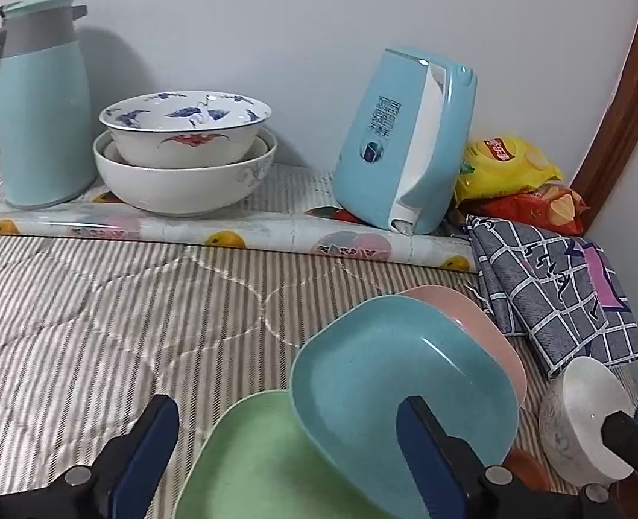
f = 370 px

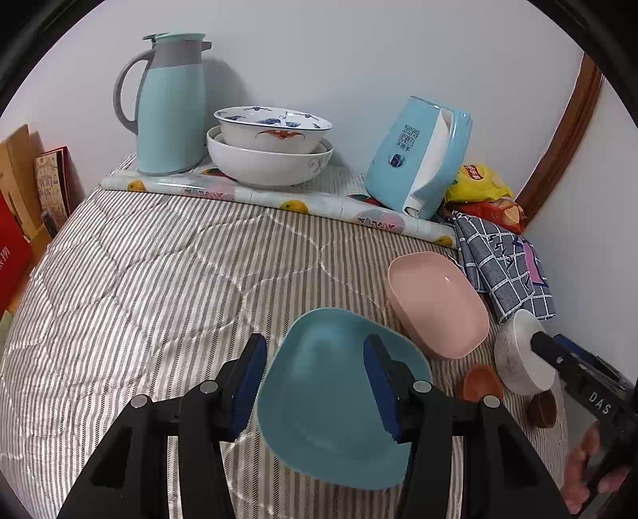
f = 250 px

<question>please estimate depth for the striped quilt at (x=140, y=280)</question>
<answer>21.1 centimetres</answer>
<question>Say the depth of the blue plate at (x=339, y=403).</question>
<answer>18.6 centimetres</answer>
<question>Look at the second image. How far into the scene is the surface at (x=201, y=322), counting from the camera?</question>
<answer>20.7 centimetres</answer>
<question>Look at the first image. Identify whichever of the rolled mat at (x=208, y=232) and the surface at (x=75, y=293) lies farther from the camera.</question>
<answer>the rolled mat at (x=208, y=232)</answer>
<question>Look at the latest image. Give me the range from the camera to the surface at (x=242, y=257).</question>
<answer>26.4 centimetres</answer>
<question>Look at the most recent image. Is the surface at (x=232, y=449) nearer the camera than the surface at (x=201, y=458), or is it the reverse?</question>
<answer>the surface at (x=201, y=458)</answer>
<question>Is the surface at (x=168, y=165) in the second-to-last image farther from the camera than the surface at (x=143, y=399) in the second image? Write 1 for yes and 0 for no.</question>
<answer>1</answer>
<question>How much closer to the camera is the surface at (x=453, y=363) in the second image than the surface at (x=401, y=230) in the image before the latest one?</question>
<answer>14.3 centimetres</answer>
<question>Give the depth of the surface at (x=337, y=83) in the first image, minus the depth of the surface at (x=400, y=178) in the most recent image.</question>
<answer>10.6 centimetres</answer>
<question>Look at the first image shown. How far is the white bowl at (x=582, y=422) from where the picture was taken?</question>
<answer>26.5 centimetres</answer>
